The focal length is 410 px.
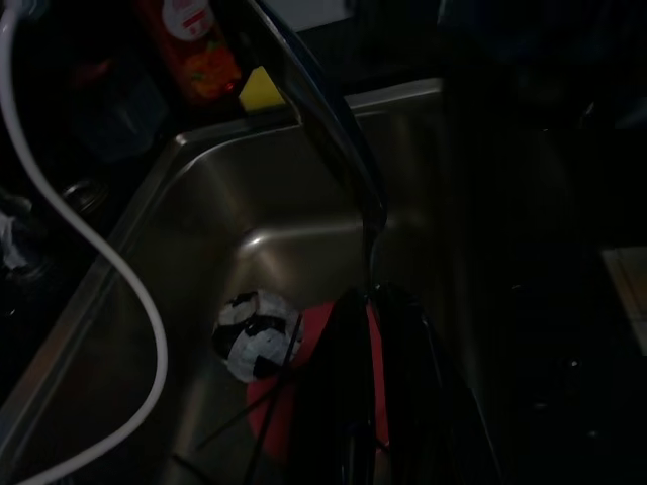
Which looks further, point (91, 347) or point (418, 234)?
point (418, 234)

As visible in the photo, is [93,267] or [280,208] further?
[280,208]

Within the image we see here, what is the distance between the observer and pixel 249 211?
2.046 ft

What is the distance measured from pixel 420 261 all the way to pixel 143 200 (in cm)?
36.3

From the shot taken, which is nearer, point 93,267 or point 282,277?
point 93,267

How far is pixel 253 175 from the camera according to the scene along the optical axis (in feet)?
1.931

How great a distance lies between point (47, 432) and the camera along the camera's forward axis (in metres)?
0.354

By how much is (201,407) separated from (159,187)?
0.283 meters

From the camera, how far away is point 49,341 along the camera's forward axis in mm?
380

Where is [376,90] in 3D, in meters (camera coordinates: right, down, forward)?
(0.063, -0.194, 0.523)

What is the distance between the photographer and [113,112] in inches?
20.36

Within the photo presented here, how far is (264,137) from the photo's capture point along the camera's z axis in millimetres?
555

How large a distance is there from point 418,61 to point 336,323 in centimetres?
52.0

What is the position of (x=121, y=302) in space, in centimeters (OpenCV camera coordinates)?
(-22.5, 6.6, 44.6)

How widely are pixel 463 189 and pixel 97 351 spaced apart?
393mm

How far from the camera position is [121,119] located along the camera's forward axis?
527 mm

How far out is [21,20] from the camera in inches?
12.53

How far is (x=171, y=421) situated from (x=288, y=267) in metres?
0.256

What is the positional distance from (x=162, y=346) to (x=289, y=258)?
0.241 metres

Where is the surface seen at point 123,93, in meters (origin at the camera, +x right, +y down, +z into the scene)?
(-0.264, -0.193, 0.527)

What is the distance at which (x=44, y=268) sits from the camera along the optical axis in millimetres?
418
